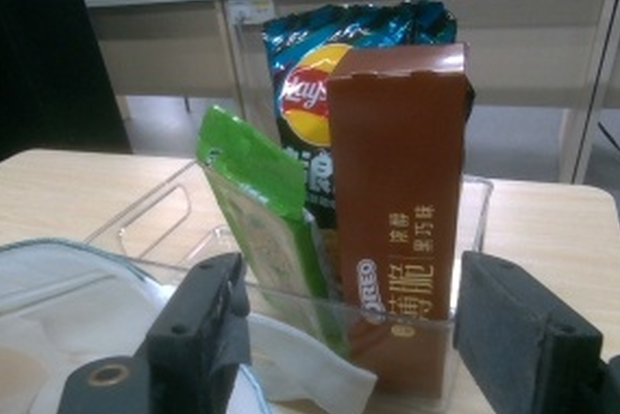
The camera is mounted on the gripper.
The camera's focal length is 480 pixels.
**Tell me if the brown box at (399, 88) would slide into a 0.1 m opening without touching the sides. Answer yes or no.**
Yes.

